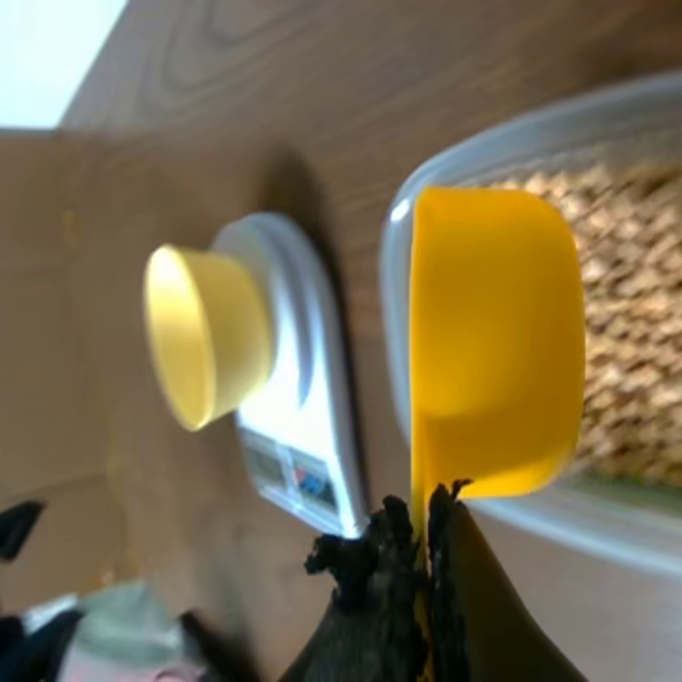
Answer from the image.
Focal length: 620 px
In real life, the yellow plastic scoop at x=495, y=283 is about two inches long.
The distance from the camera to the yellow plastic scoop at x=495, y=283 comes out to four inches.
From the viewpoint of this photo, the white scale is seventeen inches away.
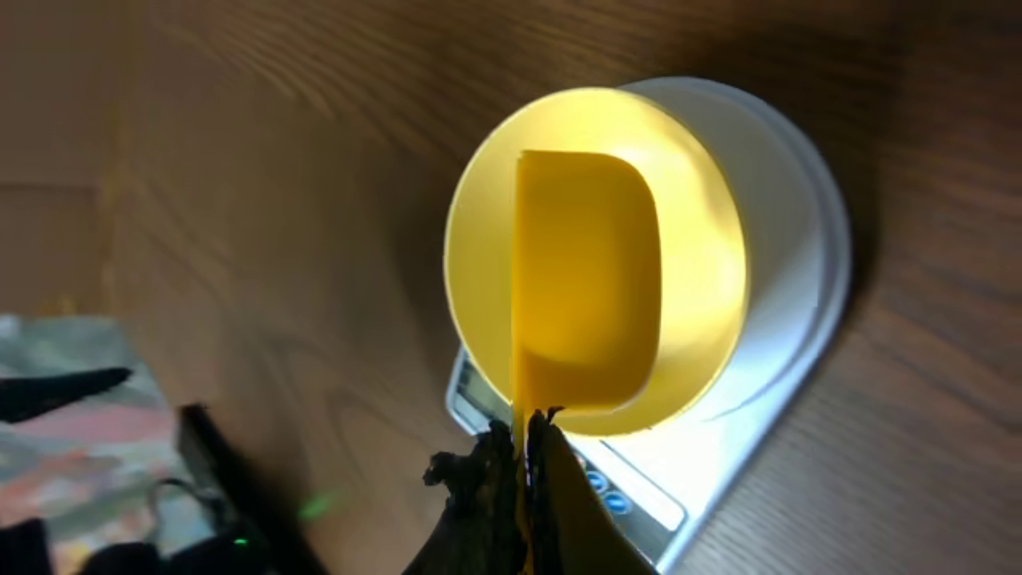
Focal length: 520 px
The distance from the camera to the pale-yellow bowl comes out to seven inches.
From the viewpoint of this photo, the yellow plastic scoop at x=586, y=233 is four inches away.
